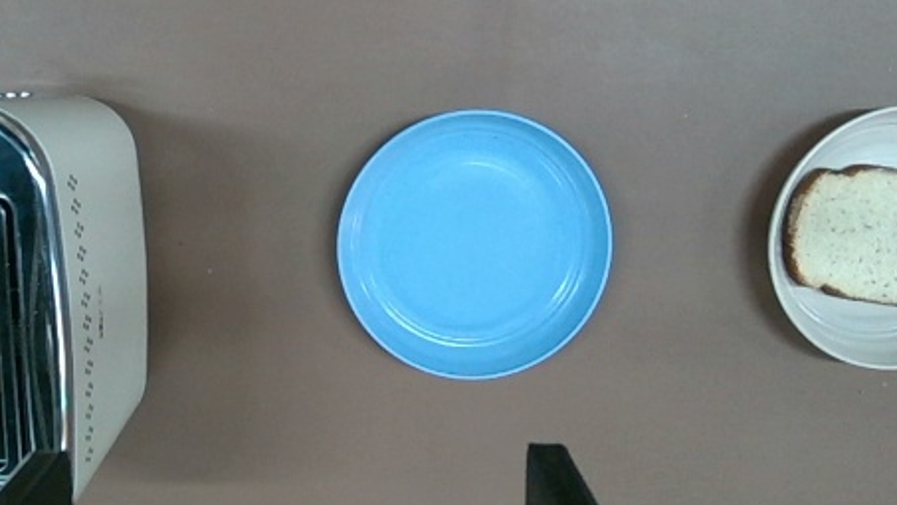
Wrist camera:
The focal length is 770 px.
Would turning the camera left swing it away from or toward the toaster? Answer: Toward
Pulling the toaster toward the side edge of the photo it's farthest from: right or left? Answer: Right
